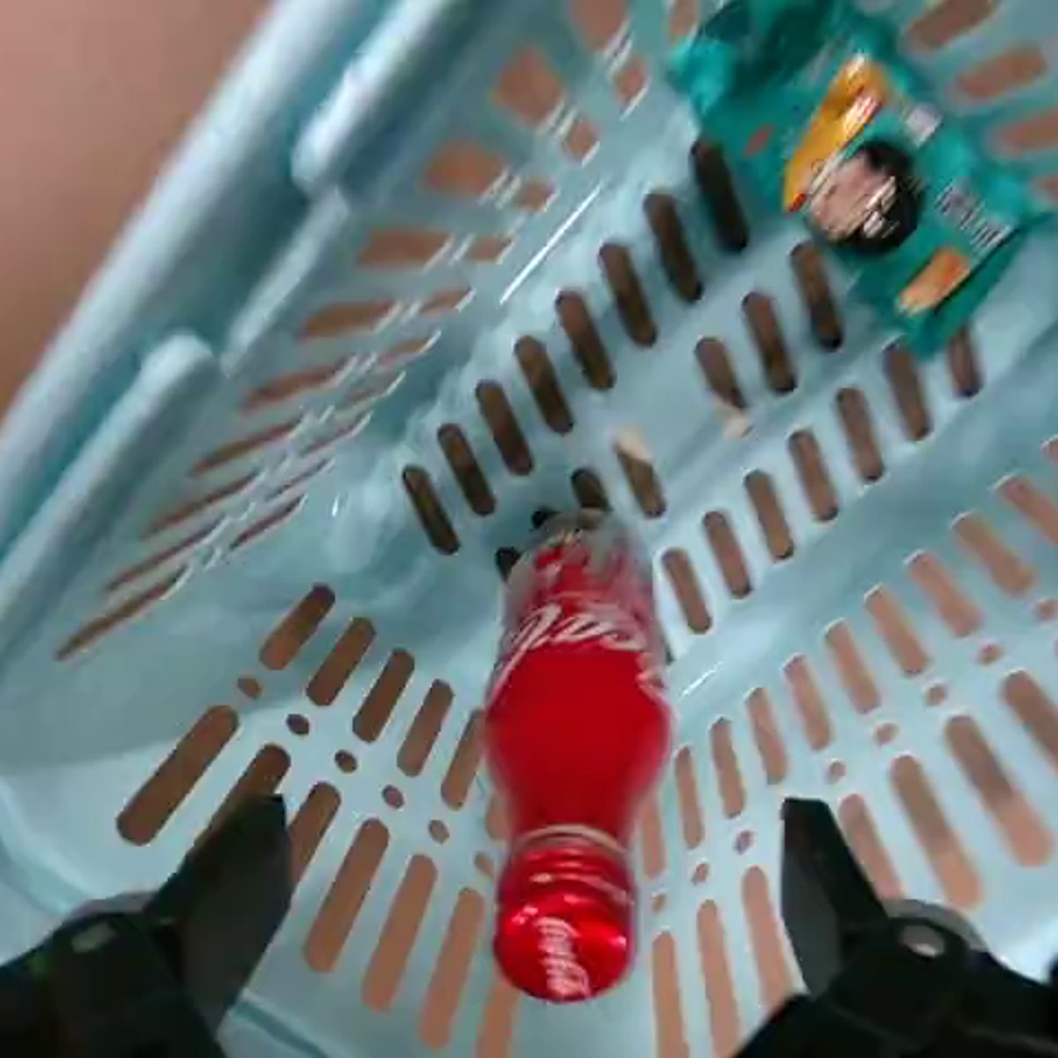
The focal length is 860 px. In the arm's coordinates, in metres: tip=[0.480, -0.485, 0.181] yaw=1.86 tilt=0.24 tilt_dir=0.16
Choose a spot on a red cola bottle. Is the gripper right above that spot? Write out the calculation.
Red cola bottle: at (571, 805)
Where the gripper would land: (566, 644)
Offset right in the image ≈ 0.003 m
Offset up in the image ≈ -0.013 m
Image right, in the arm's axes = (cos(yaw), sin(yaw)) = (cos(1.86), sin(1.86)) = (-0.285, 0.958)
Image up, in the arm's axes = (-sin(yaw), cos(yaw)) = (-0.958, -0.285)
Move = offset right × image right + offset up × image up = 0.003 × (-0.285, 0.958) + (-0.013) × (-0.958, -0.285) = (0.012, 0.007) m
Target = tip + move = (0.480, -0.485) + (0.012, 0.007) = (0.492, -0.478) m
Length of the move = √(0.012² + 0.007²) = 0.014 m
Lined up (within 0.02 m)? 0.014 < 0.02, so yes
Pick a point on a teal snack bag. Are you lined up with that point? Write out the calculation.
Teal snack bag: at (858, 155)
Where the gripper would land: (566, 644)
Offset right in the image ≈ 0.081 m
Offset up in the image ≈ 0.119 m
Image right, in the arm's axes = (cos(yaw), sin(yaw)) = (cos(1.86), sin(1.86)) = (-0.285, 0.958)
Image up, in the arm's axes = (-sin(yaw), cos(yaw)) = (-0.958, -0.285)
Move = offset right × image right + offset up × image up = 0.081 × (-0.285, 0.958) + 0.119 × (-0.958, -0.285) = (-0.137, 0.044) m
Target = tip + move = (0.480, -0.485) + (-0.137, 0.044) = (0.343, -0.441) m
Length of the move = √((-0.137)² + 0.044²) = 0.144 m
Lined up (within 0.02 m)? 0.144 ≥ 0.02, so no
